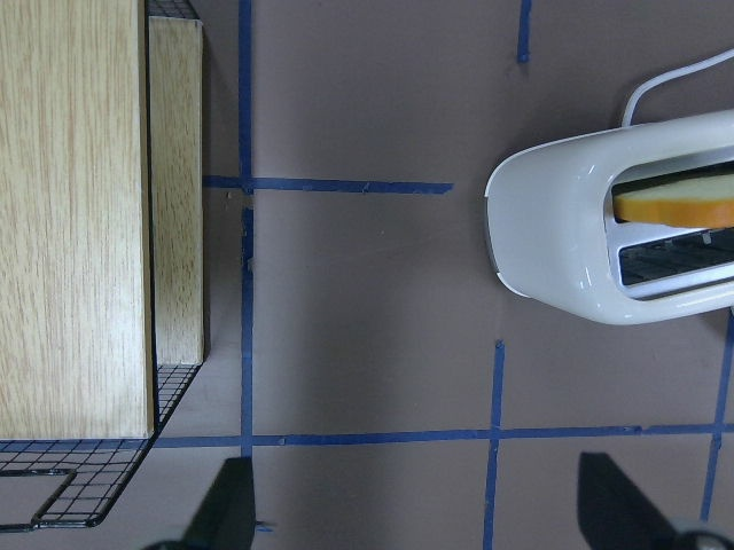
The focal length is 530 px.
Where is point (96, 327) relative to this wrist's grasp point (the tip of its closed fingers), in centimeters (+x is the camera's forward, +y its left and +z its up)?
(13.5, 16.5, 2.9)

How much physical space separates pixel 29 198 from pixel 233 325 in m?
0.223

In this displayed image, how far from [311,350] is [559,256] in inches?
9.49

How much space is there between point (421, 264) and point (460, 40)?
201 mm

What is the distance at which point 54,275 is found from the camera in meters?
0.290

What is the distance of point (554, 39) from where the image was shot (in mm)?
479

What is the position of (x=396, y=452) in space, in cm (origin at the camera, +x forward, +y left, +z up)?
(51.7, -2.4, -17.4)

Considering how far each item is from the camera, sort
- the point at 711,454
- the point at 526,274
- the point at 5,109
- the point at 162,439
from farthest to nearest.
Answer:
the point at 711,454 > the point at 162,439 > the point at 526,274 > the point at 5,109

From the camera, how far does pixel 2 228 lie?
0.284m

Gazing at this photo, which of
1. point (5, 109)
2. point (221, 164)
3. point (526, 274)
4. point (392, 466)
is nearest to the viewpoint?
point (5, 109)

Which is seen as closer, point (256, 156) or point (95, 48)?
point (95, 48)

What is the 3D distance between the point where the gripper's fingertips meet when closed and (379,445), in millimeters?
370

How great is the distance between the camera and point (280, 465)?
0.505 metres

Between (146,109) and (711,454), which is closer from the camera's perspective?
(146,109)

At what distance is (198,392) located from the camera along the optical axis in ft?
1.591

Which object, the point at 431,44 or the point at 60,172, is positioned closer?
the point at 60,172

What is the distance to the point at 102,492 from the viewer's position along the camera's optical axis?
0.469m

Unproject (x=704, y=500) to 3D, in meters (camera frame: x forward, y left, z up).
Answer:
(0.570, -0.360, -0.245)

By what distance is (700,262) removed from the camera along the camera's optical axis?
1.231 feet

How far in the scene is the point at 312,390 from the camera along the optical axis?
498mm

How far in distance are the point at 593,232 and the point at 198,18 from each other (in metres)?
0.354

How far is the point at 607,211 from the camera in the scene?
34.3 cm

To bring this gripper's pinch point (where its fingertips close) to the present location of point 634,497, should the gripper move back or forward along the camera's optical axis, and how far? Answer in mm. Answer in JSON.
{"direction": "back", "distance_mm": 41}

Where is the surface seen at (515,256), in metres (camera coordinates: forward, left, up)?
(0.441, -0.119, 0.015)

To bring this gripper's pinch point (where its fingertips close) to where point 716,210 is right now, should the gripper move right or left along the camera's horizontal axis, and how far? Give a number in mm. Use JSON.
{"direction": "right", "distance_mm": 186}

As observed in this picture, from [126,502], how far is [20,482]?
0.095m

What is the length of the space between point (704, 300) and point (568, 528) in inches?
12.45
